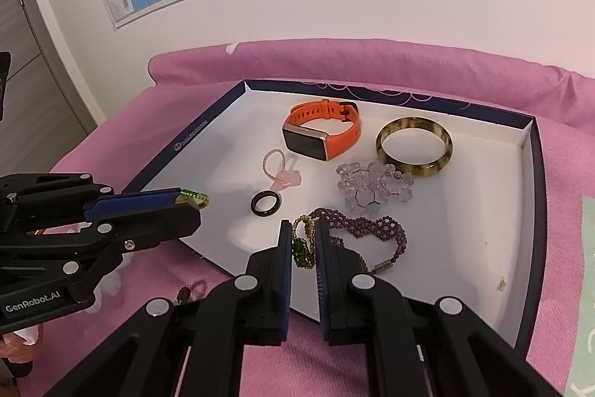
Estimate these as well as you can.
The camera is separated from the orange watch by 22.2 cm.
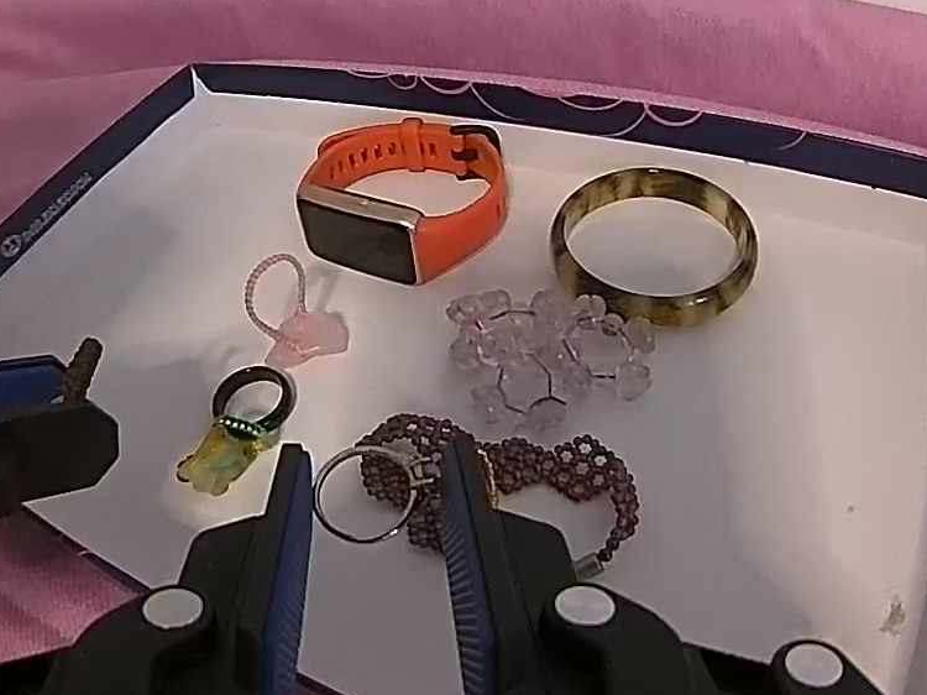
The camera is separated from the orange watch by 21.9 cm.
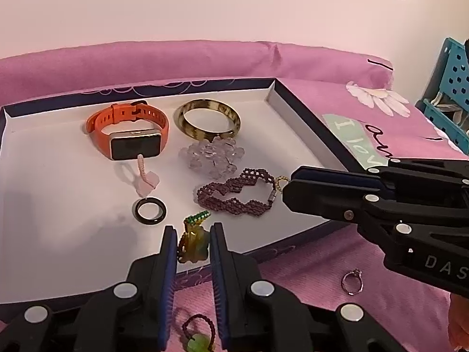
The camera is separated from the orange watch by 22.8 cm.
